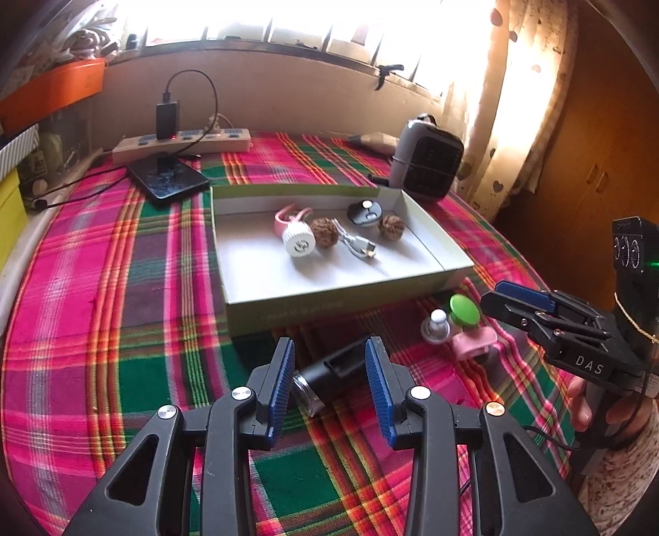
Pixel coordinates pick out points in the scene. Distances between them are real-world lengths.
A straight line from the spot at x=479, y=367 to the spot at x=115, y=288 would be 31.6cm long.
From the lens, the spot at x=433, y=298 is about 23.6cm away.
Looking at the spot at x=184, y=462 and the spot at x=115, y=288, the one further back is the spot at x=115, y=288.
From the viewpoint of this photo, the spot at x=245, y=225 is 23.7cm away.
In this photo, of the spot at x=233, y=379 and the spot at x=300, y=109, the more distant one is the spot at x=300, y=109.
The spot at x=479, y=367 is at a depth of 18.9cm.
